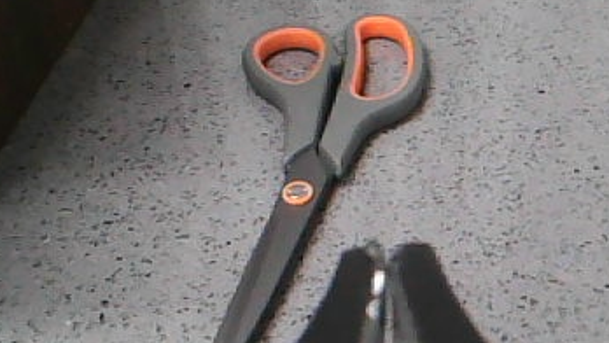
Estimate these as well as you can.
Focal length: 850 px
After going 10 centimetres forward, am I still short of the scissors at pixel (331, 114)? Write 1 for yes and 0 for no. 1
The scissors at pixel (331, 114), left of the hand or right of it? Left, no doubt.
